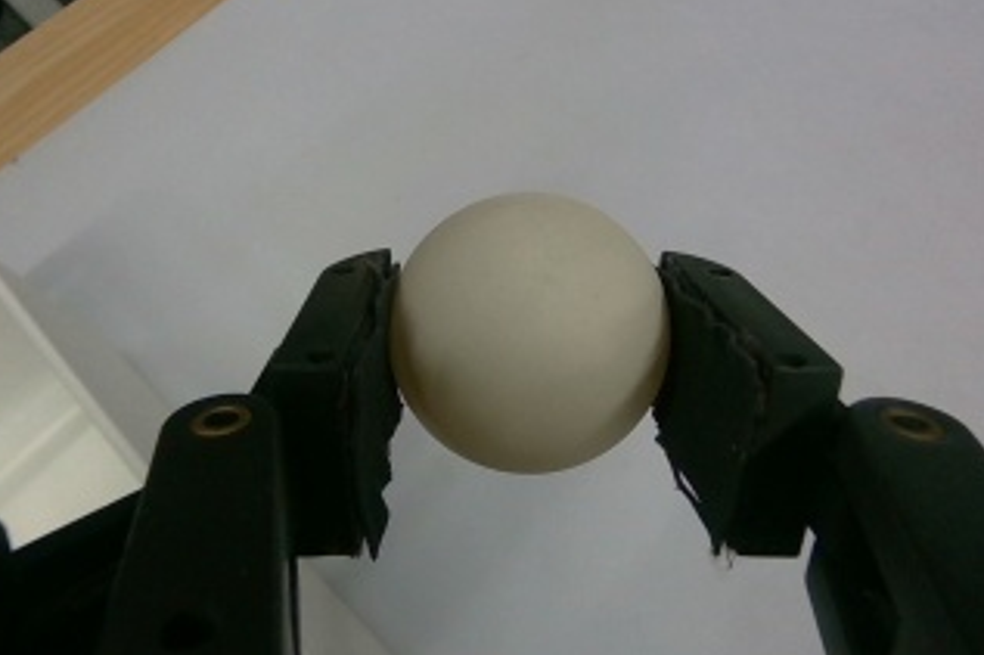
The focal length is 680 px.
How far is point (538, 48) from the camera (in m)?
0.307
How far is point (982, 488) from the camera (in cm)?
6.0
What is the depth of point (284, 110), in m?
0.304
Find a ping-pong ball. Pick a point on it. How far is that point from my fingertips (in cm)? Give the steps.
Where the fingertips would meet: pixel (520, 330), depth ≈ 11.4 cm
Ping-pong ball: pixel (541, 330), depth ≈ 8.3 cm
Ahead = object depth − fingertip depth = 8.3 − 11.4 = -3.1 cm
Right of the fingertips ≈ 0.0 cm
Down from the fingertips ≈ -0.2 cm
Total distance = √(ahead² + right² + down²) = √((-3.1)² + 0.0² + (-0.2)²) = 3.1 cm
